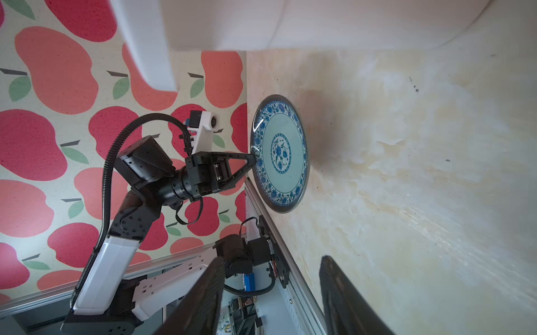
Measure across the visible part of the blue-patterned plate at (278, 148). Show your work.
Actual size ≈ 14.9 cm
Edges: (270, 95), (287, 211)
Apparent size = sqrt((287 - 270)^2 + (211 - 95)^2) = 117 px
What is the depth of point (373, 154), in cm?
19.2
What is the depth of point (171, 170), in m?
0.340
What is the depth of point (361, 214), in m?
0.215
